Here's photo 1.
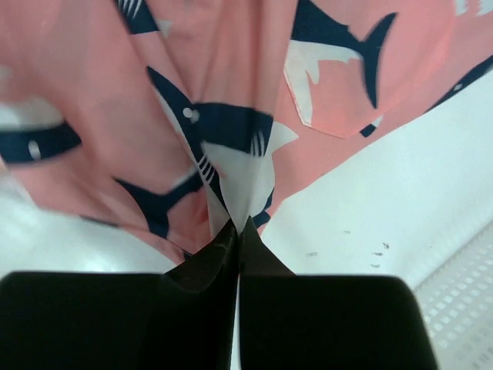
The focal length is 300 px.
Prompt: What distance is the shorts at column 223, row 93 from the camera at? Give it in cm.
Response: 16.5 cm

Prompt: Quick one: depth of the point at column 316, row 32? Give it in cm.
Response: 17.5 cm

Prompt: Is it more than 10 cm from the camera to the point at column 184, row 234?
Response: yes

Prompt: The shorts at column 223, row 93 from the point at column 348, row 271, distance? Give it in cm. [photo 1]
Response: 21.6 cm

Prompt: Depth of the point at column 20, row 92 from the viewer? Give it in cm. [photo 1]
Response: 13.2 cm

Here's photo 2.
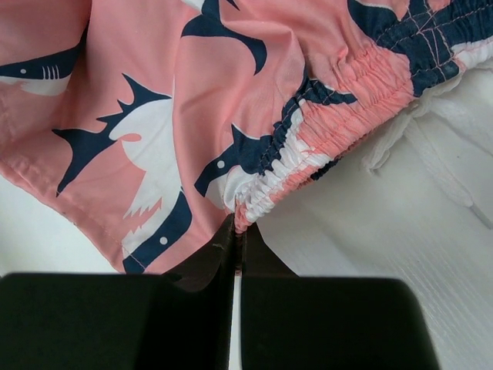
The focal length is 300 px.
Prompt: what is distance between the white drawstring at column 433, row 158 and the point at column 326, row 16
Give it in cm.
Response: 8.5 cm

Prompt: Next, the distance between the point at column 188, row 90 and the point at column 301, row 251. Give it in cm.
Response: 11.5 cm

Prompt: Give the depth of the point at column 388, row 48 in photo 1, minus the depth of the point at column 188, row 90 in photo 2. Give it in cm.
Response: 3.9 cm

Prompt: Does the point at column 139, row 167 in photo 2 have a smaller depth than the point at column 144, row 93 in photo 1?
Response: no

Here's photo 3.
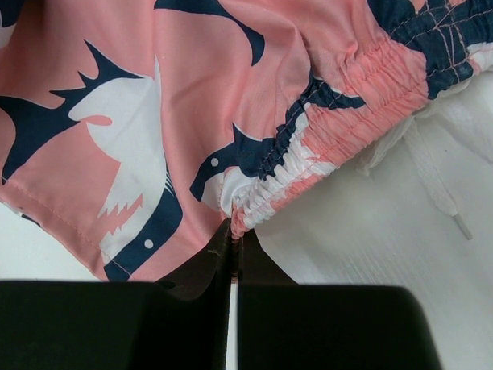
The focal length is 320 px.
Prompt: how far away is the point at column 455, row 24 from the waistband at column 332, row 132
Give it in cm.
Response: 5.3 cm

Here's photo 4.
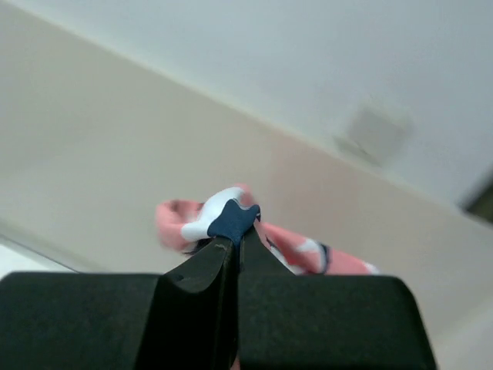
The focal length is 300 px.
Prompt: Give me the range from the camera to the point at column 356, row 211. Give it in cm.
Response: 48.2 cm

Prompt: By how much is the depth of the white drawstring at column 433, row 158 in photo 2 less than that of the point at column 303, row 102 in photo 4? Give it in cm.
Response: 34.8 cm

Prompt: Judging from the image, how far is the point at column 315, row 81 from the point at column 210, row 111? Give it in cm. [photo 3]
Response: 5.3 cm

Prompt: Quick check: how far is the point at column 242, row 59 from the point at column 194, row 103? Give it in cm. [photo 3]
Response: 2.9 cm

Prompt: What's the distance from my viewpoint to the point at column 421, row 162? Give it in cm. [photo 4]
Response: 49.8 cm

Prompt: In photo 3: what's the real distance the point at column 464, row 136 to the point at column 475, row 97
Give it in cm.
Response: 1.6 cm

